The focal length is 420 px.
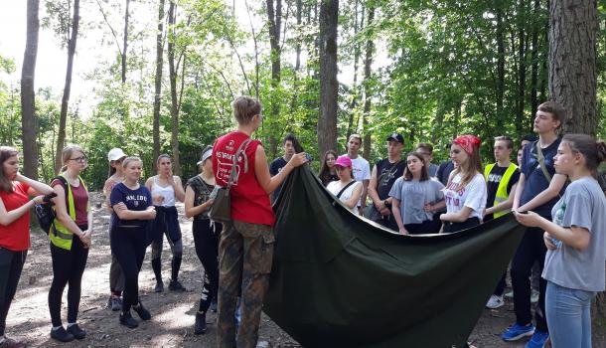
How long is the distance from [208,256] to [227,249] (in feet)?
3.74

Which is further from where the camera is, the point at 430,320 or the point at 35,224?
the point at 35,224

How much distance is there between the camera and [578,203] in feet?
8.56

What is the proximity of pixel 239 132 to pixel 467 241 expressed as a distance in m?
2.07

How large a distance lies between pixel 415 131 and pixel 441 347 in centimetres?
1300

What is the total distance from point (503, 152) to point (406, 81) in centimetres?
523

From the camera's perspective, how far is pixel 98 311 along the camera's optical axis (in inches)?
215

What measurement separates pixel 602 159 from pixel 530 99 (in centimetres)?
741

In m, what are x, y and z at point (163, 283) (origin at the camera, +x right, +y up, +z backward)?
(-2.25, -1.77, -6.70)

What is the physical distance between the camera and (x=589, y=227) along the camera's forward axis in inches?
102

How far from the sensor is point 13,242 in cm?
421

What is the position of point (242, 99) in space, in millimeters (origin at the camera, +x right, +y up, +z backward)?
(-514, 633, -3562)

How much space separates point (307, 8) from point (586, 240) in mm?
26030

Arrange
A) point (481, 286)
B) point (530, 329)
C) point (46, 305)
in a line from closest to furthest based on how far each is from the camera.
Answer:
point (481, 286), point (530, 329), point (46, 305)

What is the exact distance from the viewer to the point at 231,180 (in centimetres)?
344

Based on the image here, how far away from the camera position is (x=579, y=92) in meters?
4.21

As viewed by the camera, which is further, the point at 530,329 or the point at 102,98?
the point at 102,98

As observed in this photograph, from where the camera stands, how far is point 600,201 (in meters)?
2.65

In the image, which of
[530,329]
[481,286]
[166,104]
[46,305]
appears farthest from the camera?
[166,104]

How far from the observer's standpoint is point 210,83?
609 inches

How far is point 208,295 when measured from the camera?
15.2 ft

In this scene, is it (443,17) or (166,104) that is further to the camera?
(166,104)

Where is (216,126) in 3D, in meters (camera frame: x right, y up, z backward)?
(-5.70, 3.09, -27.28)
